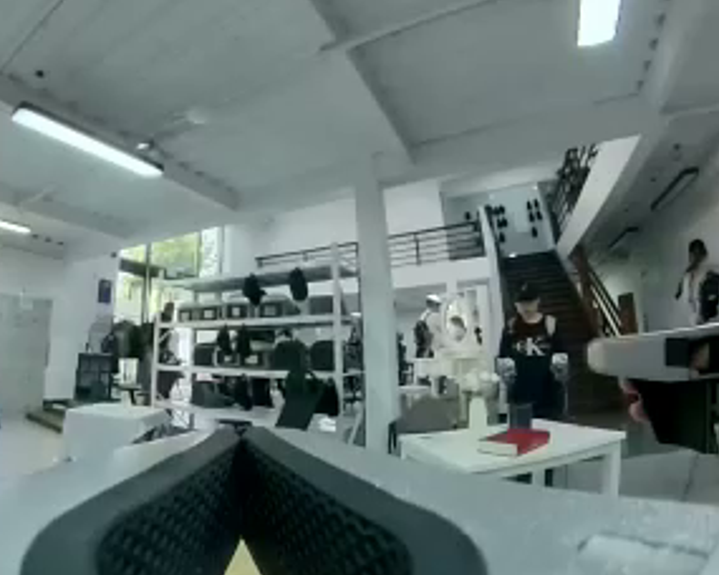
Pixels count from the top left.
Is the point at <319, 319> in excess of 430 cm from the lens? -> no
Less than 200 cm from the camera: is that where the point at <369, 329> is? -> no
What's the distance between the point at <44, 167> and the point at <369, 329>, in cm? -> about 347.9 cm
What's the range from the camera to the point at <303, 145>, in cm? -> about 313.0 cm
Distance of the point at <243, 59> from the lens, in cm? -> about 198.9 cm
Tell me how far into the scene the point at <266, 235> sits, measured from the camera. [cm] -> about 870.5 cm
